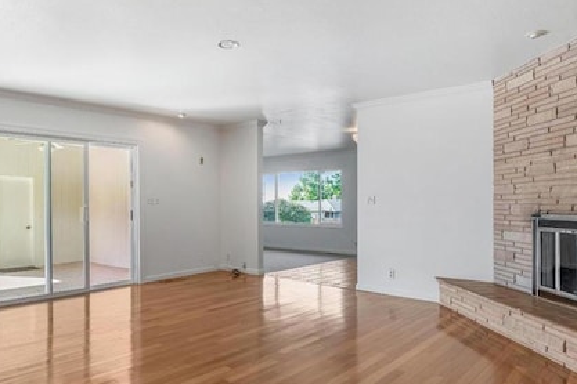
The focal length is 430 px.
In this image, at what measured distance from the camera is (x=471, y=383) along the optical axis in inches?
110

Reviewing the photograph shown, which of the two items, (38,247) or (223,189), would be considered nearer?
(38,247)

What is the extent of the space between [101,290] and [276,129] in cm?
383

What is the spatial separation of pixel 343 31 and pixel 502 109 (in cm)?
224

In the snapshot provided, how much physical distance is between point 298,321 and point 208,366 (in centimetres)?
138

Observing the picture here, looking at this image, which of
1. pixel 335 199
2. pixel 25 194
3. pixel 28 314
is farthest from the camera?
pixel 335 199

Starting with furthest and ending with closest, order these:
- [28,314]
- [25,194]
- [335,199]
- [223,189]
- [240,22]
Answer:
[335,199] > [223,189] > [25,194] > [28,314] > [240,22]

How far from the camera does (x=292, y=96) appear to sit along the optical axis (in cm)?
536

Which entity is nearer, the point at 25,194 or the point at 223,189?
the point at 25,194

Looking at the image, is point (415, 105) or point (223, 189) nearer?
point (415, 105)

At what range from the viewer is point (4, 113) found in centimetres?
507

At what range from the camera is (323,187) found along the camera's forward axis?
10.7m

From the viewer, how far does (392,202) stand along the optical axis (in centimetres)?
548

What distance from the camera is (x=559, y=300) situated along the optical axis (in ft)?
12.2

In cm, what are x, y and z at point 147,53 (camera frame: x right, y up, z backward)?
(-124, 122, -380)

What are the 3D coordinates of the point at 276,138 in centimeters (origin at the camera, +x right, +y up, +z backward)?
(-25, 106, -867)

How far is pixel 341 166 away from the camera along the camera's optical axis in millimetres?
10341

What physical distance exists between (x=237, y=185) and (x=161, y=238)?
5.09 ft

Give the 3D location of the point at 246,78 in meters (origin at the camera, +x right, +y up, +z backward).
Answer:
(-0.44, 1.20, -4.59)

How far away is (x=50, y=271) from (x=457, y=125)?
17.4 feet

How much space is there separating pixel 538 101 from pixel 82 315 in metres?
5.02

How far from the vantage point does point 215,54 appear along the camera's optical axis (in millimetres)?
3860

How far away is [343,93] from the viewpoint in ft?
17.1
